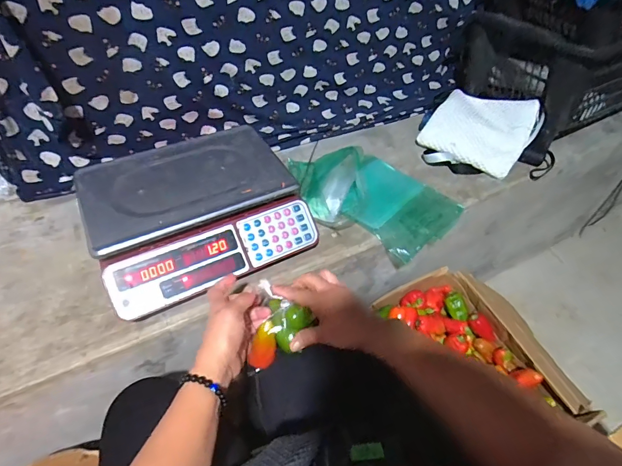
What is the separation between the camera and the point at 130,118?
0.762m

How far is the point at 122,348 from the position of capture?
1.872 ft

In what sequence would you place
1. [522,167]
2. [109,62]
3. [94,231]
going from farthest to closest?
[522,167]
[109,62]
[94,231]

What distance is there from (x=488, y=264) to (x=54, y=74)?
1146 millimetres

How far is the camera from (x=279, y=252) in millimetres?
653

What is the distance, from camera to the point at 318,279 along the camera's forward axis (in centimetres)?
48.8

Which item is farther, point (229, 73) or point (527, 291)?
point (527, 291)

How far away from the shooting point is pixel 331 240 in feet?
2.399

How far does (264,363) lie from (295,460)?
18.5 cm

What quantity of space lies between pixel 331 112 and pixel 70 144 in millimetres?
585

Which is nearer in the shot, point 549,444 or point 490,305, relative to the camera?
point 549,444

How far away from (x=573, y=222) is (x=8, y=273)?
154.8cm

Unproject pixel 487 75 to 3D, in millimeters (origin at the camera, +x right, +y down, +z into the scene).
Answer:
(464, -415, 993)

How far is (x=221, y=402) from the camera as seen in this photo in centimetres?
39.1

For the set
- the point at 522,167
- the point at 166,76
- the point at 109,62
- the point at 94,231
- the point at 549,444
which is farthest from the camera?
the point at 522,167

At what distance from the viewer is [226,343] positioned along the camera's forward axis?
40.9 cm

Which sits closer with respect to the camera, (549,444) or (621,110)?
(549,444)

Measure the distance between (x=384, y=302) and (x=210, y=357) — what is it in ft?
1.642

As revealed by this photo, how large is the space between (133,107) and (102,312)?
40.6 centimetres

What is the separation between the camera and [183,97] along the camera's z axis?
0.781 meters

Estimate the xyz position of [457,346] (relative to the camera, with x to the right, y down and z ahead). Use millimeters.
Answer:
(307, 238, 793)

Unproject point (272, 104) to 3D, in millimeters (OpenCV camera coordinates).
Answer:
(-91, -305, 895)

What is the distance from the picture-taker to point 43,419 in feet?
1.952
